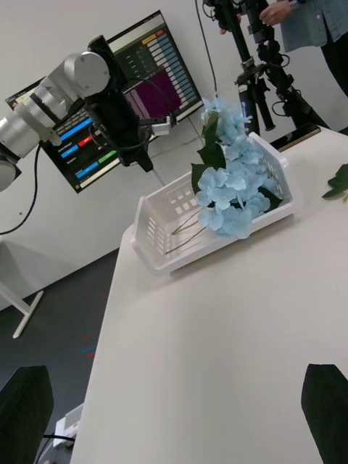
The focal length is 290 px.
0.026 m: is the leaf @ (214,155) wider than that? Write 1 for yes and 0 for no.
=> 1
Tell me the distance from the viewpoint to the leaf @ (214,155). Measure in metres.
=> 0.587 m.
